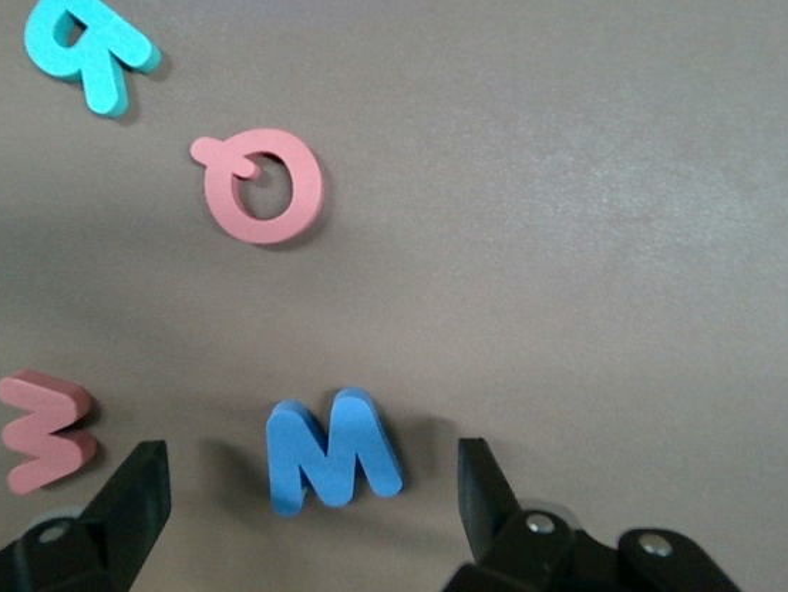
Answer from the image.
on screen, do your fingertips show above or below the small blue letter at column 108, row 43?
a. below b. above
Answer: a.
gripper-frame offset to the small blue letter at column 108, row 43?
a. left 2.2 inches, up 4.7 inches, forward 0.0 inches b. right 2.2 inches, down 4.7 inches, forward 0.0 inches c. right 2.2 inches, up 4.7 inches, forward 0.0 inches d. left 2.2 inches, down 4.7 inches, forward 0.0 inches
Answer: a.
